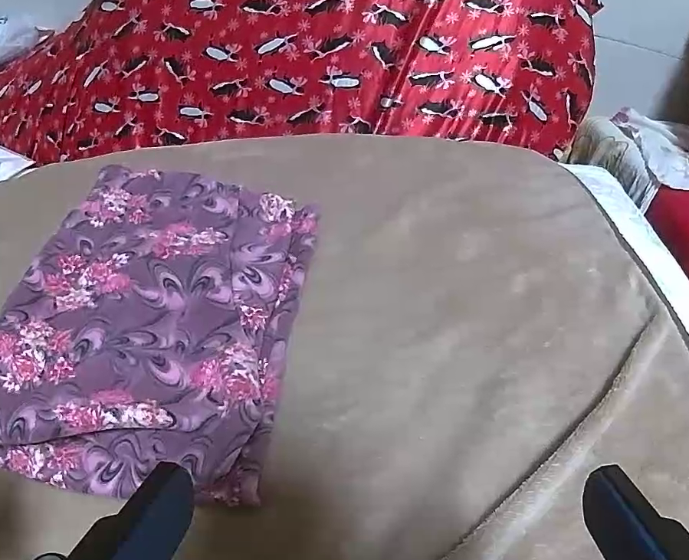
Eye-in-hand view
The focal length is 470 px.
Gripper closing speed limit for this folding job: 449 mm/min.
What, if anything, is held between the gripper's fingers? Nothing
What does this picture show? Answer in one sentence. A folded purple floral cloth lies on a tan, fuzzy surface, with red penguin-patterned fabric behind it and two dark gripper fingers at the bottom edge.
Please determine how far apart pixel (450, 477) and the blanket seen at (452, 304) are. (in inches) Around 5.3 inches
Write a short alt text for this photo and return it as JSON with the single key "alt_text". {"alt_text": "Folded purple floral cloth on a tan blanket, seen between dark gripper fingers, with red patterned fabric behind"}
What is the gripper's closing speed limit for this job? 449 mm/min
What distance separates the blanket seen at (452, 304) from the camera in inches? Around 13.0 inches
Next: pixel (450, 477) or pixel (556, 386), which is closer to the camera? Pixel (450, 477)
